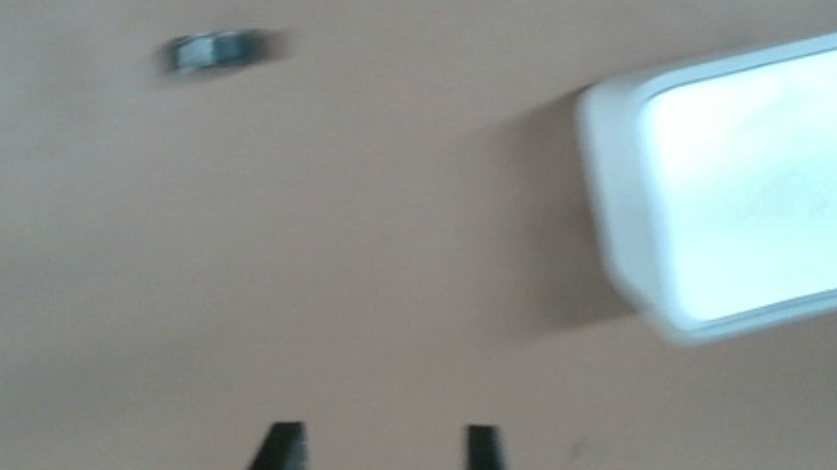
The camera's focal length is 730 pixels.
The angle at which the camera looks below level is 77 deg.
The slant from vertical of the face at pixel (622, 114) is 2 deg.
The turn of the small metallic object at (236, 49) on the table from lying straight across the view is 5 deg.
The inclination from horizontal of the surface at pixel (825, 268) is 1 deg.
